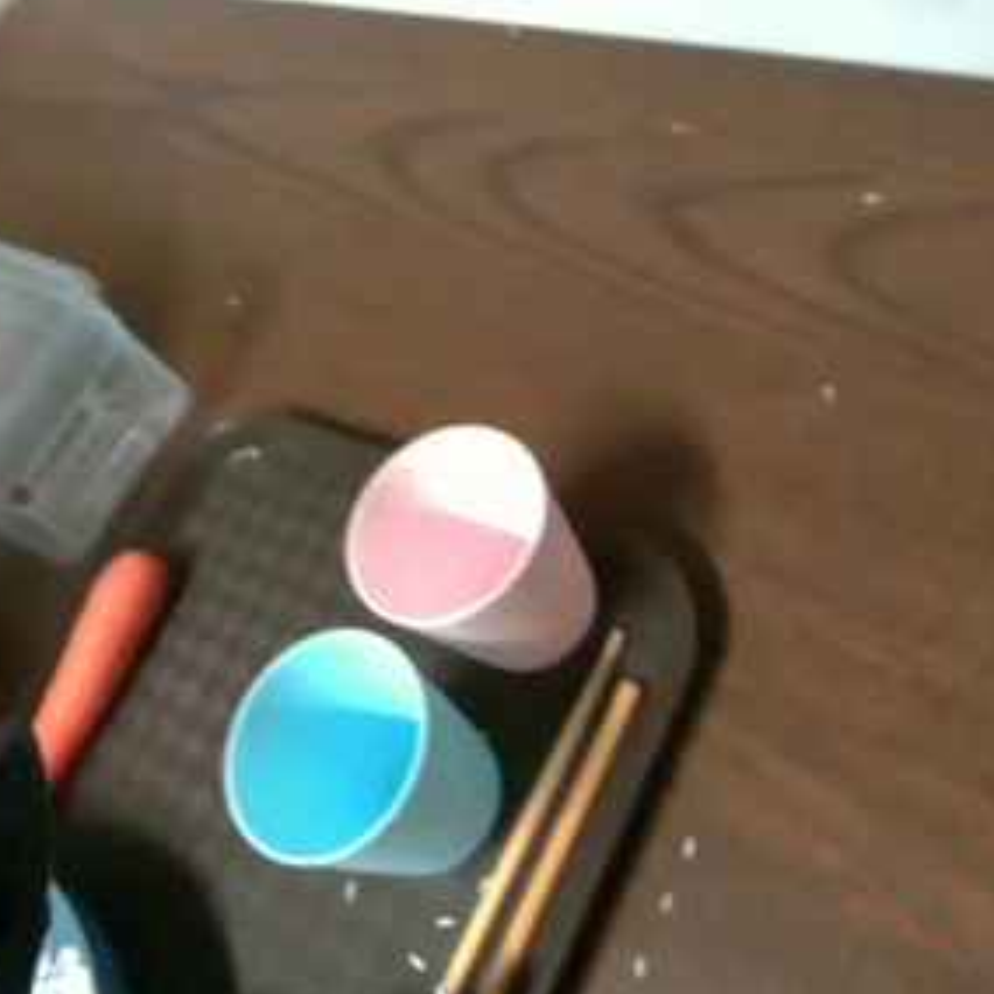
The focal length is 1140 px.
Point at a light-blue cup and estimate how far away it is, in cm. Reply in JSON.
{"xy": [362, 768], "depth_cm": 42.1}
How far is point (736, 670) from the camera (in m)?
0.423
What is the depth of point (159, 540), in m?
0.570
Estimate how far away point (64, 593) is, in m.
0.581
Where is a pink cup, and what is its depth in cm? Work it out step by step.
Pixel: (463, 554)
Edge pixels: (405, 449), (520, 669)
Apparent size = sqrt((520 - 405)**2 + (669 - 449)**2) = 248 px
True size ~ 9.4 cm
Depth = focal length * true size / apparent size = 1140 * 9.4 / 248 = 43.2 cm
